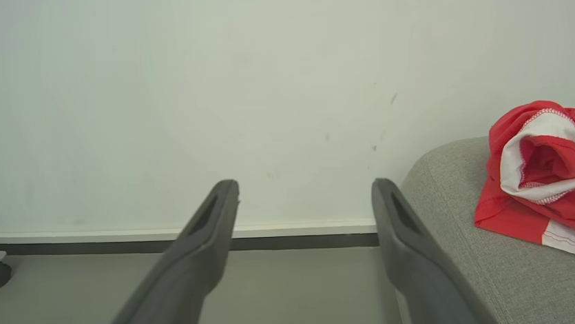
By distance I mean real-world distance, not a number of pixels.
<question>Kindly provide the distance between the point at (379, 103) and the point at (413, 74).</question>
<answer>Close to 7.2 centimeters.</answer>
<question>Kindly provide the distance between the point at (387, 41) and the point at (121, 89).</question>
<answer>Close to 47.3 centimeters.</answer>
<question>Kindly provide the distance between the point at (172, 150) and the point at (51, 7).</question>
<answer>Close to 29.8 centimeters.</answer>
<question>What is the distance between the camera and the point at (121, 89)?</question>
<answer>About 62.7 centimeters.</answer>
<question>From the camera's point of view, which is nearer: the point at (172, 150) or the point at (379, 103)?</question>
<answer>It's the point at (379, 103).</answer>
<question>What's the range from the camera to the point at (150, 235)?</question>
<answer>It's about 78.0 centimeters away.</answer>
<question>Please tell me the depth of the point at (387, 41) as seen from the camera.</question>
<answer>Estimated at 53.3 centimeters.</answer>
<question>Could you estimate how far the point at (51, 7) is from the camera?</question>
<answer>The point at (51, 7) sits about 57.2 centimeters away.</answer>
